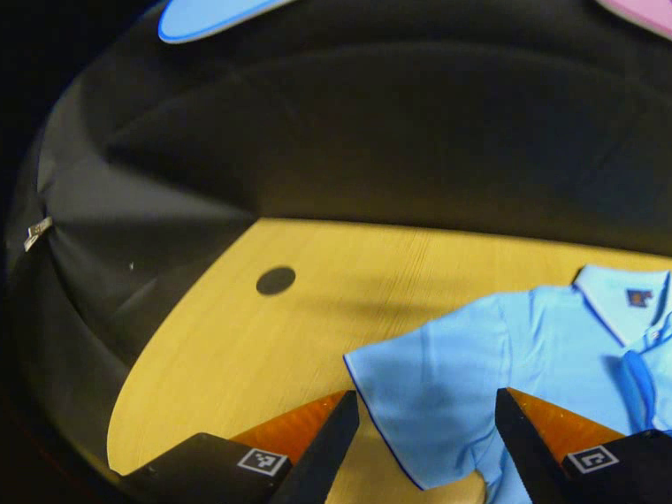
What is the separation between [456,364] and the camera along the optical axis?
212 mm

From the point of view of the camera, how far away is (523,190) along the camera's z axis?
0.795 ft

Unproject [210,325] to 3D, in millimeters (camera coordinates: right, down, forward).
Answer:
(-174, 104, 342)

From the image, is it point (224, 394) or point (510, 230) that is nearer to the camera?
point (224, 394)

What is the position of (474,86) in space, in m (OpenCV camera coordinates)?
(0.096, -0.156, 0.172)

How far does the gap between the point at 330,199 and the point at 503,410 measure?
0.34 meters

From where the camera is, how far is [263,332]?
1.021 feet

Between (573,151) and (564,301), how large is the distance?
183mm

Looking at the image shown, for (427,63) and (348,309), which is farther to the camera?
(348,309)

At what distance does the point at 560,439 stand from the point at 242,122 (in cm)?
39.6

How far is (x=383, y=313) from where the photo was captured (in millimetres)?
286

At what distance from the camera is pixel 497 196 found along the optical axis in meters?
0.27

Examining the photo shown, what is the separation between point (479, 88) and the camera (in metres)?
0.17

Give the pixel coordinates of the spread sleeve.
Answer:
(427, 393)

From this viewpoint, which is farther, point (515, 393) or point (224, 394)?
point (224, 394)

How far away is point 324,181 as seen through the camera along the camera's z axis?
0.35m

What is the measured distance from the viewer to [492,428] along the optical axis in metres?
0.15

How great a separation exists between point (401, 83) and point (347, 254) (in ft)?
0.82
